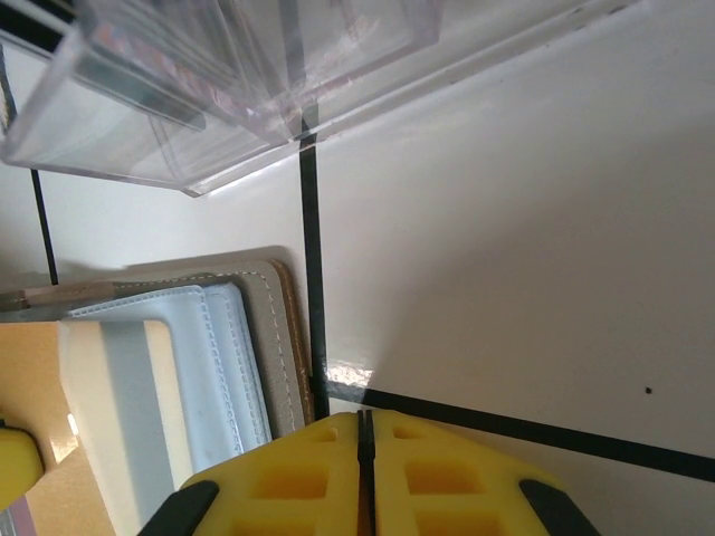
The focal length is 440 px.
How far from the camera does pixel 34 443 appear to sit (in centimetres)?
13.0

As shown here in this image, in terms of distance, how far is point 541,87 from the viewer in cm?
6.6

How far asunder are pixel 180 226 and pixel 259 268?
1.04 inches

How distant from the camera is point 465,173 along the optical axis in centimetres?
7.4

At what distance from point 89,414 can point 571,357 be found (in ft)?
0.401

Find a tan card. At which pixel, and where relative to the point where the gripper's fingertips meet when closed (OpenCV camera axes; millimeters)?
(106,391), offset (-69, -3, 24)

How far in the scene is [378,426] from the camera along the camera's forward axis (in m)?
0.081

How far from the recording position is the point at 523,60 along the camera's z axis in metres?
0.067

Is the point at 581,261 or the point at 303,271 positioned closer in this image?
the point at 581,261

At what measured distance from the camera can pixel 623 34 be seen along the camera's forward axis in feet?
0.198

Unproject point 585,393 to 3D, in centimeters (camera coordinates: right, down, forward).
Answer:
(3.8, 2.0, 7.3)

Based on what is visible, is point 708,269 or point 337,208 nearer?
point 708,269

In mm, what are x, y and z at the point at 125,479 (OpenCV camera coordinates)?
(-65, 58, 122)

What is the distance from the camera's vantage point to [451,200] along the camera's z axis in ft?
0.250

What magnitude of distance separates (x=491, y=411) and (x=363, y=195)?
4.6 centimetres

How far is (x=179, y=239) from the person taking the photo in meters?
0.109

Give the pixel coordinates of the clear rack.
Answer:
(225, 91)

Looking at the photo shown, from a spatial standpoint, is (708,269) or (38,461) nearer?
(708,269)

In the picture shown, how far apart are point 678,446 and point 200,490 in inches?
2.85
